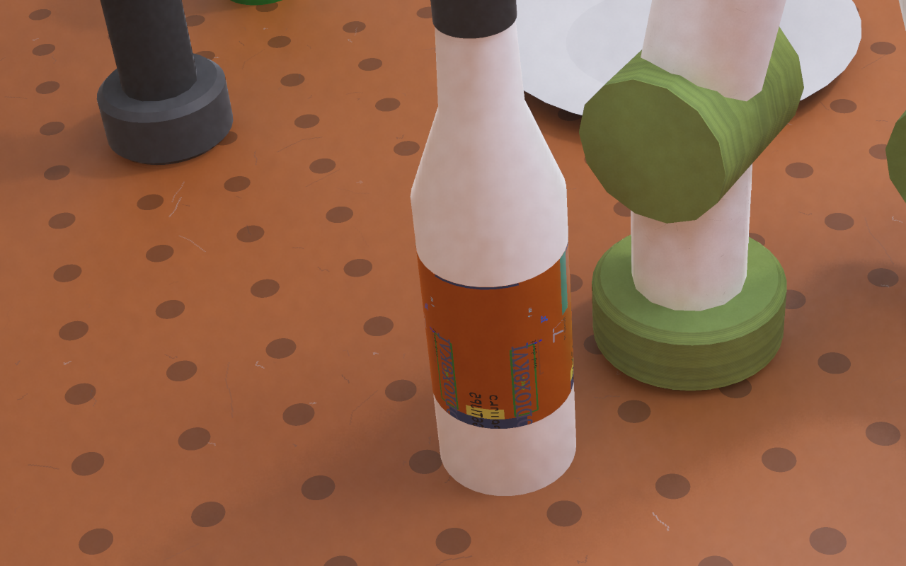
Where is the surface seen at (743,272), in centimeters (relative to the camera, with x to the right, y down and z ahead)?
(13.0, -0.5, 69.8)

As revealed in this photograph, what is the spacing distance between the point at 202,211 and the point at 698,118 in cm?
32.7

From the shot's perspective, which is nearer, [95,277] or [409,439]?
[409,439]

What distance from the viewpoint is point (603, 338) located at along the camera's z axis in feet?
2.342

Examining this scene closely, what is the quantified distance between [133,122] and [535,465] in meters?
0.336

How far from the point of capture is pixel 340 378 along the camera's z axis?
28.68 inches

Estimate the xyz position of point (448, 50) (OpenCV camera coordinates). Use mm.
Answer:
(-2, -82, 547)

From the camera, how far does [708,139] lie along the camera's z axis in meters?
0.613

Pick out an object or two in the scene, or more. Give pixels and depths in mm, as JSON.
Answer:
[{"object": "bottle", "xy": [493, 263], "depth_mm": 583}]

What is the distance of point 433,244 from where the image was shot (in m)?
0.589

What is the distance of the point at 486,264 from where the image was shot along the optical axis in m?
0.584

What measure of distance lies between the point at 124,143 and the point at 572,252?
0.265 m

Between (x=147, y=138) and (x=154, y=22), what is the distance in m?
0.066

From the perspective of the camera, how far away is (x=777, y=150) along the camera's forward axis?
2.768ft

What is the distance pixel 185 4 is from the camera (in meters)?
1.023

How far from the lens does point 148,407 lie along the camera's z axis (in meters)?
0.723

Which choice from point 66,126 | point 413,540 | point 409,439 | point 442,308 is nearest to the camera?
point 442,308

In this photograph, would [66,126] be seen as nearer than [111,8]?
No
